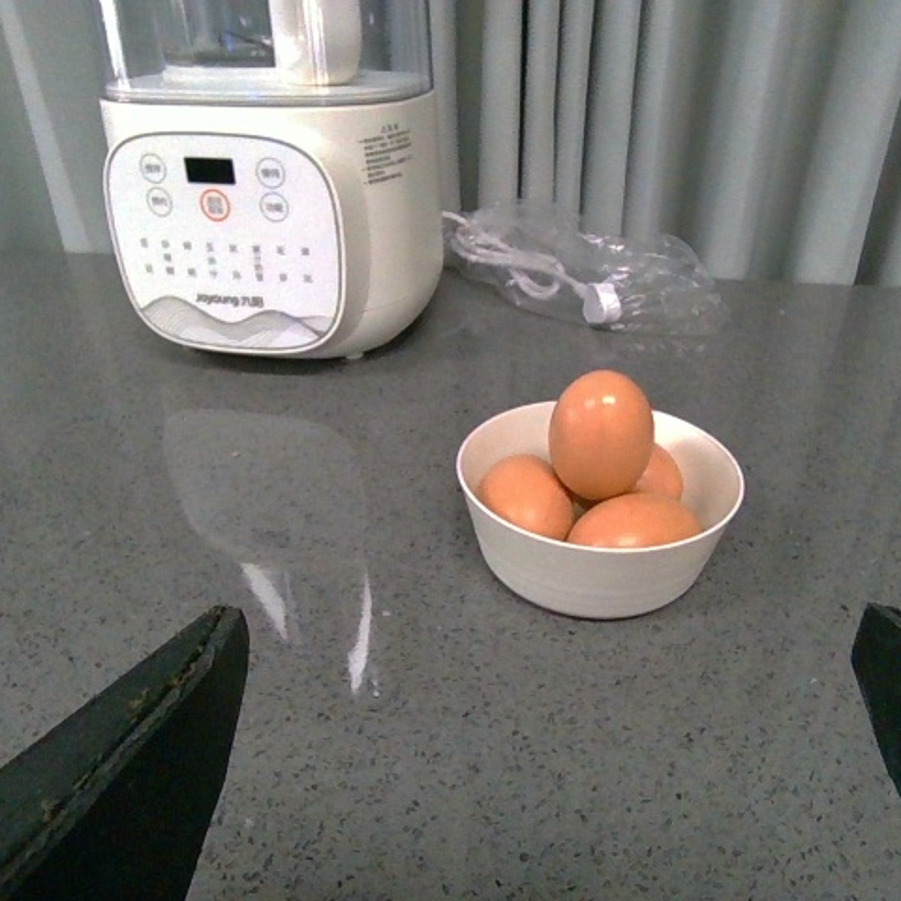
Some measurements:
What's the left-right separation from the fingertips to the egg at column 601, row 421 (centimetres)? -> 4.0 cm right
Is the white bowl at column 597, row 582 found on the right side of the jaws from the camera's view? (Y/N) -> Y
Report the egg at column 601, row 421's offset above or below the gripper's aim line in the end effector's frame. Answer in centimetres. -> 6.4 cm down
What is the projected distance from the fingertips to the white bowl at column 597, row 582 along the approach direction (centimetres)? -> 14.4 cm
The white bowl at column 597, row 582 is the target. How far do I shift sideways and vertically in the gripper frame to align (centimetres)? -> 3.7 cm right, then 11.1 cm down
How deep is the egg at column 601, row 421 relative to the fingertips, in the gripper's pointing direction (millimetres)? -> 185 mm
